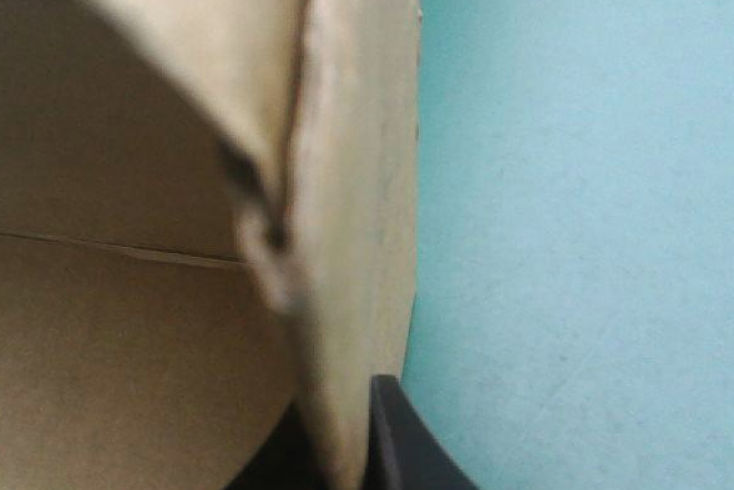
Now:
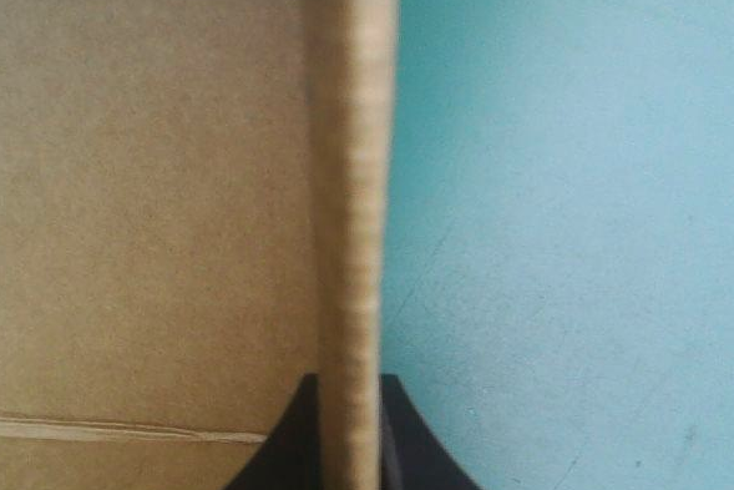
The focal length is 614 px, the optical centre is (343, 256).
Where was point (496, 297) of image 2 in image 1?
[472, 367]
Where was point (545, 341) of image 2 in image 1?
[575, 450]
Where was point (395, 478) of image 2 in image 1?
on the gripper
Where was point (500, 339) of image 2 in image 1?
[487, 454]
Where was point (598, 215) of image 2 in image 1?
[647, 195]
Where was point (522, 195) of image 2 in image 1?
[503, 172]
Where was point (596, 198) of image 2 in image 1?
[638, 166]
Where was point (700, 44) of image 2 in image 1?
out of view
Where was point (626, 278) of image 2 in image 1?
[717, 311]
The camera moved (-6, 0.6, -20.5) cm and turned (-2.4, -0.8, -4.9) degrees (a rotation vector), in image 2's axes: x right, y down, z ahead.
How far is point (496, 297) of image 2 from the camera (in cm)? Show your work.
In image 1: (472, 367)
Lens distortion: small
Corrected for the turn = (472, 367) rotated by (2.4, 0.8, 4.9) degrees = (471, 352)
Disparity in y = 352 - 297 = 55 px
Pixels from centre = 352 - 256 = 96 px
Depth = (focal length * move down - pixels from centre * move ahead) / disparity = (614 * 0.6 - 96 * (-20.5)) / 55 = (368.4 - (-1968)) / 55 = 2336.4 / 55 = 42.5 cm
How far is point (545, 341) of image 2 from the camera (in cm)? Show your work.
In image 1: (575, 450)
Lens distortion: small
Corrected for the turn = (575, 450) rotated by (2.4, 0.8, 4.9) degrees = (566, 442)
Disparity in y = 442 - 341 = 101 px
Pixels from centre = 442 - 256 = 186 px
Depth = (focal length * move down - pixels from centre * move ahead) / disparity = (614 * 0.6 - 186 * (-20.5)) / 101 = (368.4 - (-3813)) / 101 = 4181.4 / 101 = 41.4 cm
